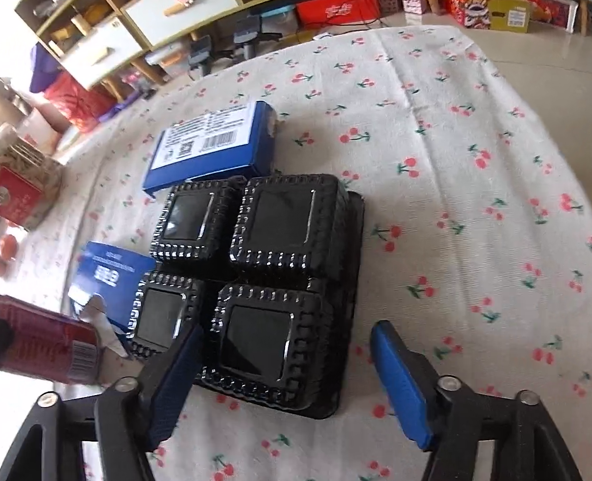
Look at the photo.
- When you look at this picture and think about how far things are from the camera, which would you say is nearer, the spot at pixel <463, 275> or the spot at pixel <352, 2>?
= spot at pixel <463, 275>
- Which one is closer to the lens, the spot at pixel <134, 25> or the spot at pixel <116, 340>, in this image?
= spot at pixel <116, 340>
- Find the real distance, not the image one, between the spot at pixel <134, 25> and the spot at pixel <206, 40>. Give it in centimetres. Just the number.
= 28.7
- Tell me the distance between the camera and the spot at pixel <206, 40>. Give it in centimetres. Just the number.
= 81.6
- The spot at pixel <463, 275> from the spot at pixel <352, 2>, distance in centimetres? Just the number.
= 104.6
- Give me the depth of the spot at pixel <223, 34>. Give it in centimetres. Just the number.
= 85.2
